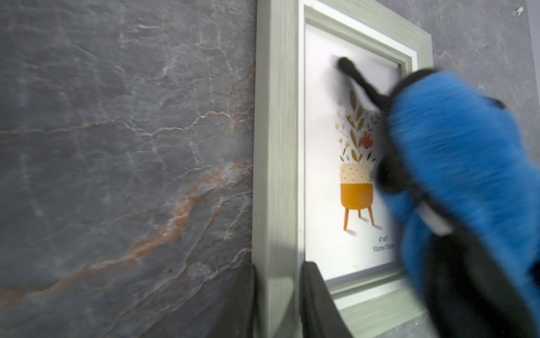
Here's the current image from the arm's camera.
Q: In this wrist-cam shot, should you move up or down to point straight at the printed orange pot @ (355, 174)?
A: Camera frame says up.
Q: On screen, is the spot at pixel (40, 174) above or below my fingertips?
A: In the shot, the spot at pixel (40, 174) is above the fingertips.
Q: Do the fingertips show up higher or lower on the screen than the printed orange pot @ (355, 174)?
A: The fingertips are lower in the image.
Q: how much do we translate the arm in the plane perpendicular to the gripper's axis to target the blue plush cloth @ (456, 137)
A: Move 3.6 inches right and 2.3 inches up to align with the blue plush cloth @ (456, 137).
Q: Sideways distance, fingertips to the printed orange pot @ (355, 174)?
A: 2.3 inches right, roughly.
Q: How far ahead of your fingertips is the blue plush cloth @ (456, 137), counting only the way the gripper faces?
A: Close to 1.0 inches.
